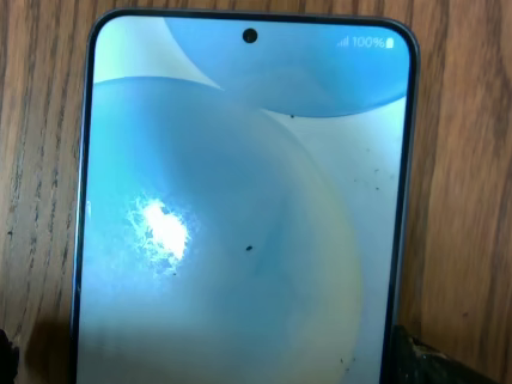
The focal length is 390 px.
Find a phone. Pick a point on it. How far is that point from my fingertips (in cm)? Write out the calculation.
Where the fingertips would meet: at (198, 353), depth ≈ 9.5 cm
Phone: at (244, 227), depth ≈ 9.1 cm
Ahead = object depth − fingertip depth = 9.1 − 9.5 = -0.4 cm
Right of the fingertips ≈ 1.1 cm
Down from the fingertips ≈ -3.1 cm
Straight-line distance = √(ahead² + right² + down²) = √((-0.4)² + 1.1² + (-3.1)²) = 3.3 cm
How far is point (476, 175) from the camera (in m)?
0.095
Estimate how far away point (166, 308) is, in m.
0.093
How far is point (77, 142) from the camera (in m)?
0.100
